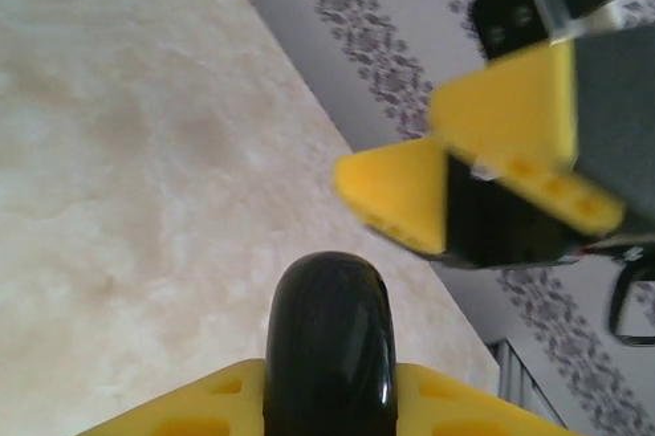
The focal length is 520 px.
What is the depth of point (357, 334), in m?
0.074
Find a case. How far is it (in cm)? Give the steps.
Position in the image: (328, 383)
Edges: (265, 383), (395, 383)
Size in the image = 395 - 265 = 130 px
Real size ≈ 1.8 cm
Depth = focal length × real size / size in the image = 520 × 1.8 / 130 = 7.2 cm
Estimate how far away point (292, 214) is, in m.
0.454
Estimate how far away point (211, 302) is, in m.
0.331
